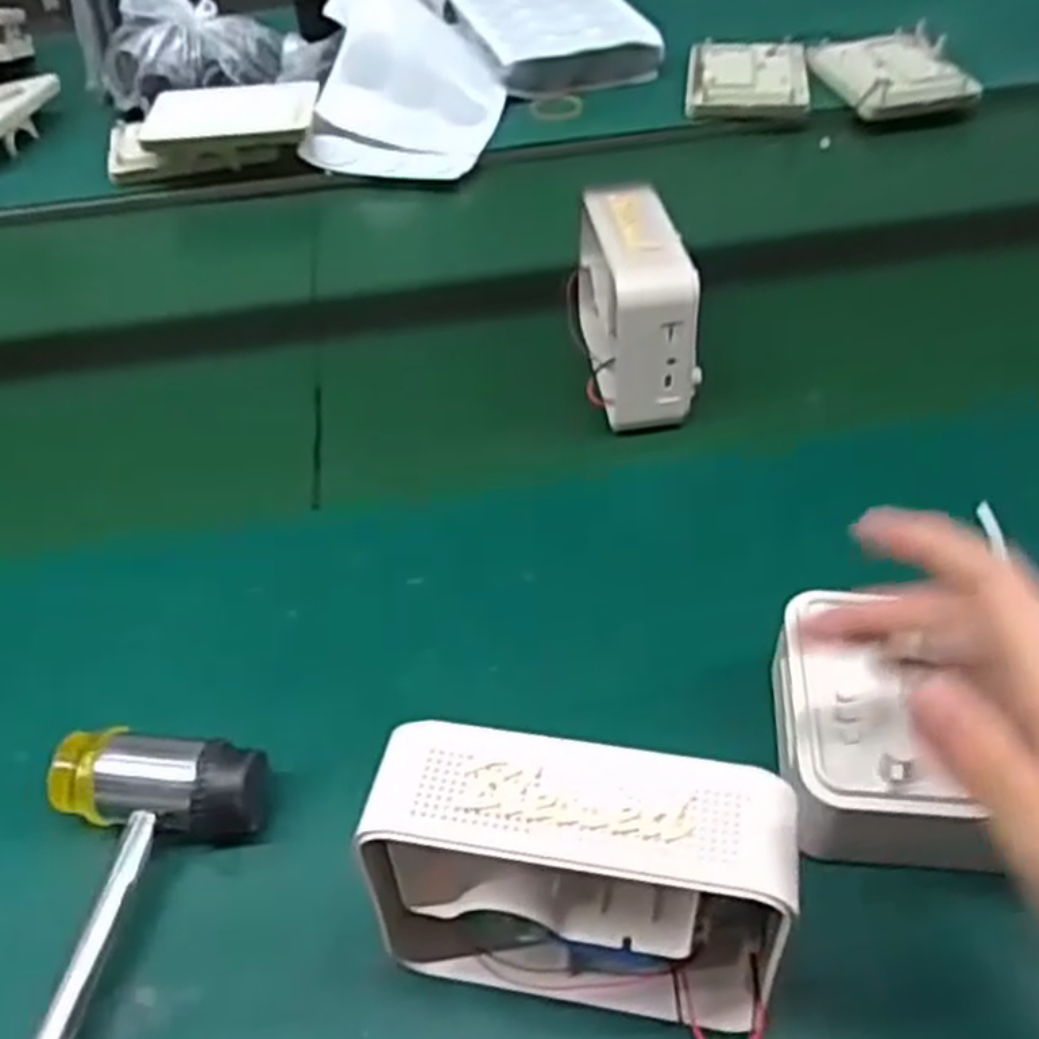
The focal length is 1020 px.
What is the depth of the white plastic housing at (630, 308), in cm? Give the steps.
Edge pixels: (630, 184), (647, 429)
True size: about 13.7 cm
Size in pixels = sqrt((647 - 630)^2 + (429 - 184)^2) = 246 px
Distance = focal length * true size / size in pixels = 1020 * 13.7 / 246 = 56.8 cm
